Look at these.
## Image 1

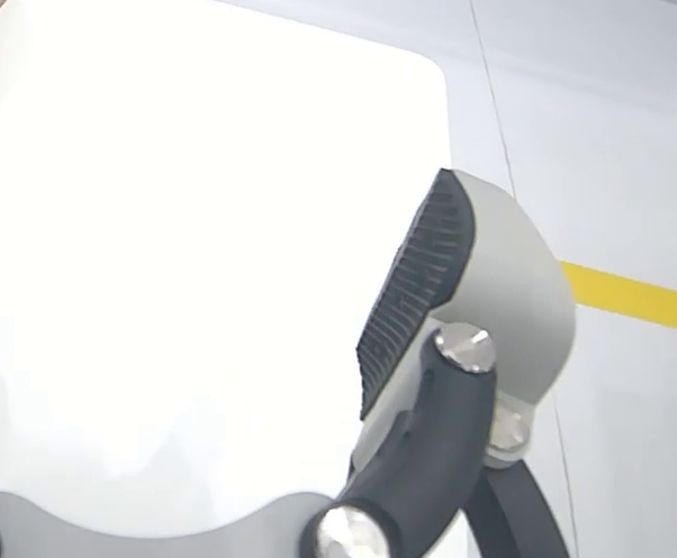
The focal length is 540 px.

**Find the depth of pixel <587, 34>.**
Around 187.8 cm.

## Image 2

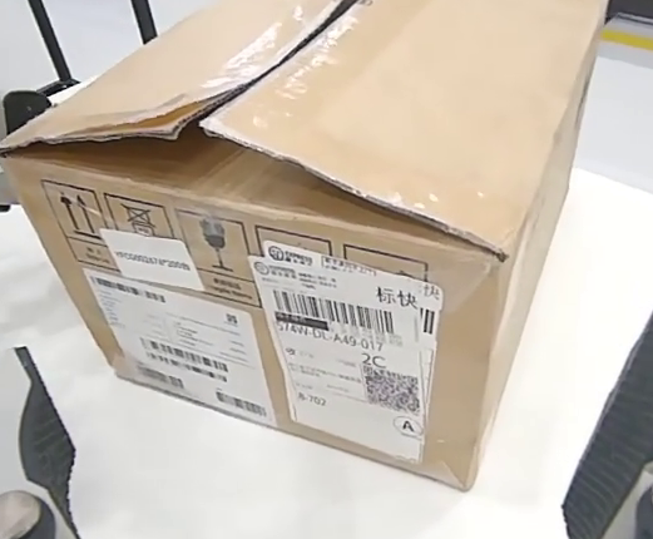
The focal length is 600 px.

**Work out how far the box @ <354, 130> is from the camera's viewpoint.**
Roughly 23.4 cm from the viewpoint.

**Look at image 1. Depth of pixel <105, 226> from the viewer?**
About 34.0 cm from the camera.

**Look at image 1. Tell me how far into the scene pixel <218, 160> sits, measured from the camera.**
It's 39.4 cm away.

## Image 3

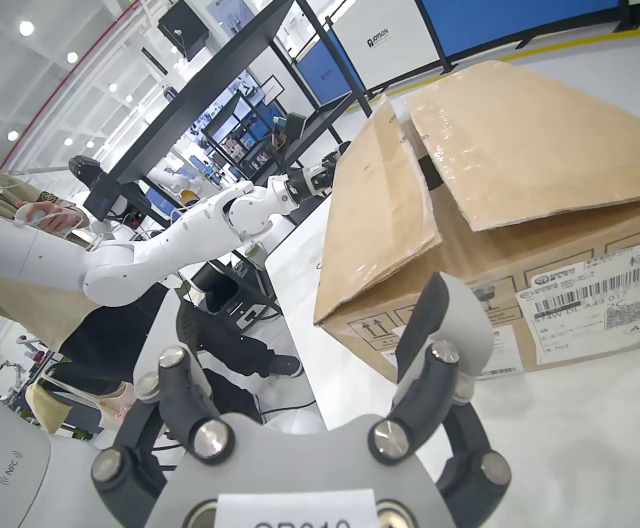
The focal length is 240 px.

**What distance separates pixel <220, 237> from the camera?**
49.7 cm from the camera.

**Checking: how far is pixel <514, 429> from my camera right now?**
Close to 19.9 cm.

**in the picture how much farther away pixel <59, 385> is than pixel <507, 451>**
Around 60.5 cm deeper.

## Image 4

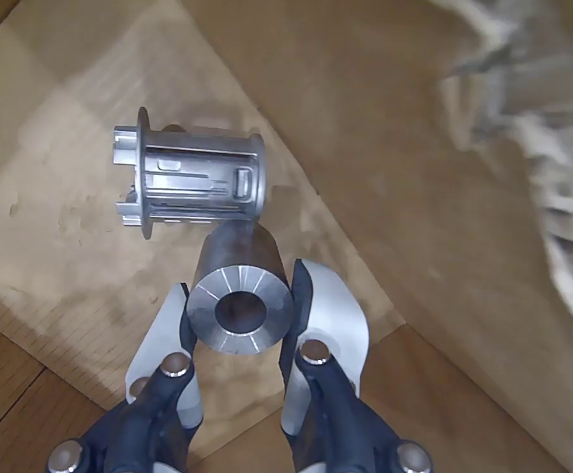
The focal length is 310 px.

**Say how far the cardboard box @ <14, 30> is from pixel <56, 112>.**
That's roughly 4.4 cm.

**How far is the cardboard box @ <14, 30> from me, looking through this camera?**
Maybe 14.5 cm.

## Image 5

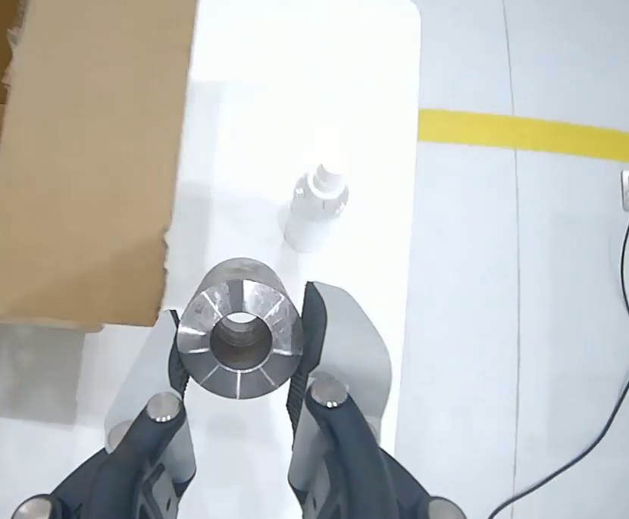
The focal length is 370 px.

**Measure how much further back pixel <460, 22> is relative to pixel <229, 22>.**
The gap is 79.8 cm.

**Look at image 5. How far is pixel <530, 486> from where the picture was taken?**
Roughly 86.3 cm.

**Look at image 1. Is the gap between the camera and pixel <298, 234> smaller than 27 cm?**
No

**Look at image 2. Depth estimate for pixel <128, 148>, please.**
About 27.2 cm from the camera.

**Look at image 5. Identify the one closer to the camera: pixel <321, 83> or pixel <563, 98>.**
Pixel <321, 83>.

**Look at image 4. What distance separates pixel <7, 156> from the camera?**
Approximately 15.7 cm.

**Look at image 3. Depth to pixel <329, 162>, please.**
42.4 cm from the camera.

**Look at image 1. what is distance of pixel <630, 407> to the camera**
122.9 cm, roughly.

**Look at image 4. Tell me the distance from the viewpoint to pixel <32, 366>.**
It's about 18.1 cm away.

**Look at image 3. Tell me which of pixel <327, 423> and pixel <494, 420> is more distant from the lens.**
That would be pixel <327, 423>.

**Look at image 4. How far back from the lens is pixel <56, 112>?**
That's 15.8 cm.

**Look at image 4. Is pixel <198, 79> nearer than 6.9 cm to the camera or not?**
No

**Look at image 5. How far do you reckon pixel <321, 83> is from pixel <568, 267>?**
approx 91.6 cm

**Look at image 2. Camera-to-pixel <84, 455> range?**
Roughly 34.9 cm from the viewpoint.

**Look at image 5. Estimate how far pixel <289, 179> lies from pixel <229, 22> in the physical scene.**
Around 19.1 cm, point to point.

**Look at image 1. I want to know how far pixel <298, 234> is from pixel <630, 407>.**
Somewhere around 103.3 cm.

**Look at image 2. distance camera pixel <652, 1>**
Around 213.1 cm.

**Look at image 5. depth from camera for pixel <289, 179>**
37.4 cm, roughly.

